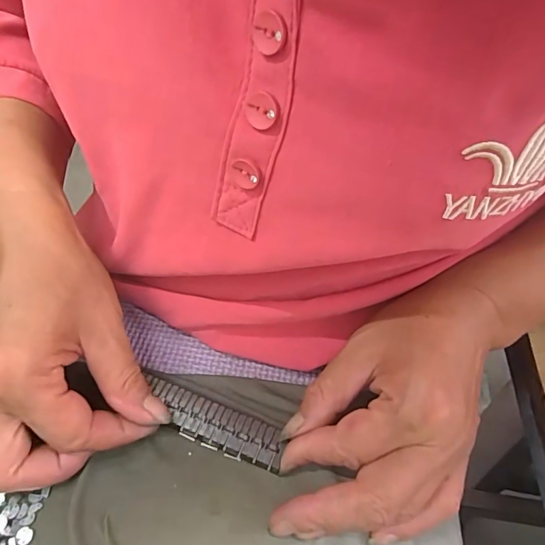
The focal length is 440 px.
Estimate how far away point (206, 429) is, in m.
0.221
